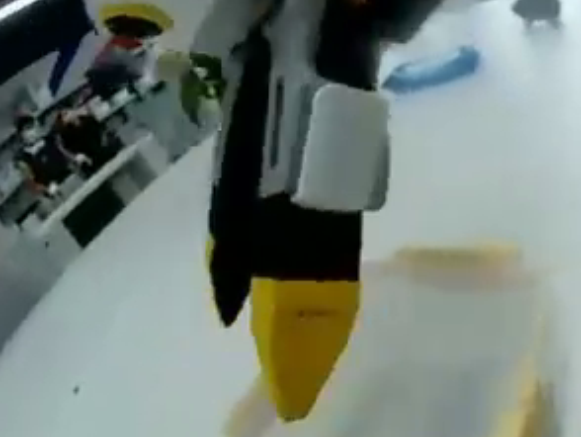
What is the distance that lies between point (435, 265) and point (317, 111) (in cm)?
23.7

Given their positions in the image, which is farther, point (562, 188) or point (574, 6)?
point (574, 6)

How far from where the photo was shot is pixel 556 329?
0.205 meters

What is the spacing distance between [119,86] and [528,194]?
14.558 feet

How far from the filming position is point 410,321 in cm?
28.1

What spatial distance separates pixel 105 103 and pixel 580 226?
175.70 inches

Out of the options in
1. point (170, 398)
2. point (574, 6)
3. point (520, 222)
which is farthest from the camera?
point (574, 6)

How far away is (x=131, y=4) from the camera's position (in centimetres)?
10.9

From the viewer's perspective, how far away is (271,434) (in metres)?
0.261

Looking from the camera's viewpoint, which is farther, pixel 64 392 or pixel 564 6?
pixel 564 6

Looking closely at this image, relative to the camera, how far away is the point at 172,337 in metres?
0.443

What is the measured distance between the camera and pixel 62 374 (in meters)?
0.548

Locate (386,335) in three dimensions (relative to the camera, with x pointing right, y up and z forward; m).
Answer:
(0.066, -0.082, 0.282)

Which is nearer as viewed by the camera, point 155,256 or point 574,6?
point 155,256

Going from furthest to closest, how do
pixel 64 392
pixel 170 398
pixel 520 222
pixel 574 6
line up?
pixel 574 6 → pixel 64 392 → pixel 170 398 → pixel 520 222

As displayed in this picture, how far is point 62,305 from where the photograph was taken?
2.675 feet

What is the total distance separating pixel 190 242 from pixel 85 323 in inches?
9.45

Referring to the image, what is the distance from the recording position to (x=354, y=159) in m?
0.110

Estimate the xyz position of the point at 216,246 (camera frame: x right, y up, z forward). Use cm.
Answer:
(-3.3, -1.1, 18.2)

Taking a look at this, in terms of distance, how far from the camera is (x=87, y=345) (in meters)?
0.571

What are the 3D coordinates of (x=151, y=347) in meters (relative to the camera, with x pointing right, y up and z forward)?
(-0.167, -0.140, 0.454)

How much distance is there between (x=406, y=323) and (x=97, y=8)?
0.264 metres

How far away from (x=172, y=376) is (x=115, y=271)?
0.434 m
